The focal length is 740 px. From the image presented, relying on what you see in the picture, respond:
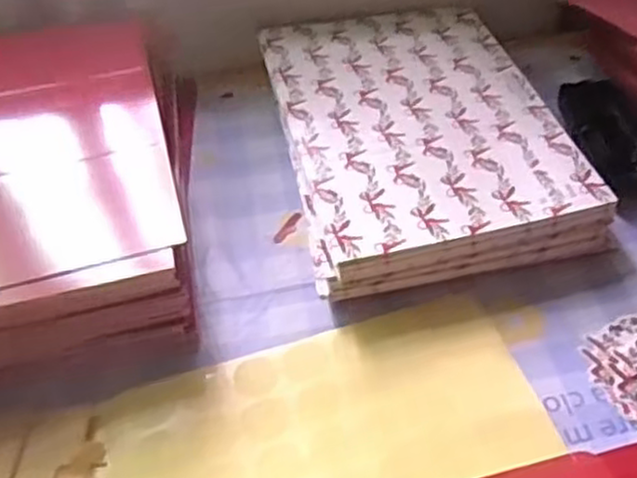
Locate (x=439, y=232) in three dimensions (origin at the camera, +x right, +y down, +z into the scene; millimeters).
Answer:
(70, -3, 422)

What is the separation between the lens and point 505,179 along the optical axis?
1.480ft

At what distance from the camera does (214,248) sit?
0.484 metres

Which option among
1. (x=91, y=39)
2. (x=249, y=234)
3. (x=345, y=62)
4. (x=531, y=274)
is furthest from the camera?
(x=91, y=39)

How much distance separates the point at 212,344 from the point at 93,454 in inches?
3.23

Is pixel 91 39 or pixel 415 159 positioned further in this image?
pixel 91 39

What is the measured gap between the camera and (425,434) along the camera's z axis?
1.277ft

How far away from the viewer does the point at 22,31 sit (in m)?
0.610

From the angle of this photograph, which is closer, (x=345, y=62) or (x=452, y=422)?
(x=452, y=422)

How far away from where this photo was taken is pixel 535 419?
381mm

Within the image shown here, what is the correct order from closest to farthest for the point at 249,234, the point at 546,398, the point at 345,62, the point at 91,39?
1. the point at 546,398
2. the point at 249,234
3. the point at 345,62
4. the point at 91,39

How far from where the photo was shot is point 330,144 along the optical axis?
0.482 meters

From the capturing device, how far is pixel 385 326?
0.427m

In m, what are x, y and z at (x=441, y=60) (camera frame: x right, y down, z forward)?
(0.092, -0.134, 0.547)

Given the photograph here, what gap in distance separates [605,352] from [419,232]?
12.5 centimetres

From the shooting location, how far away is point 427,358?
16.30 inches

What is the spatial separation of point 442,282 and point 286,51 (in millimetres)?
232

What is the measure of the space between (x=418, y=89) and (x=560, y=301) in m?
0.187

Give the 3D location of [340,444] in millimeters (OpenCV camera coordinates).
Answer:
(12, 106, 389)

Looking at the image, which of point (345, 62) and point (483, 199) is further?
point (345, 62)

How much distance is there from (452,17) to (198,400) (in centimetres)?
36.7

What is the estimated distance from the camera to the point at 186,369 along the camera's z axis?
1.395 feet

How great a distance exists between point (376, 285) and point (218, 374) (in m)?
0.099
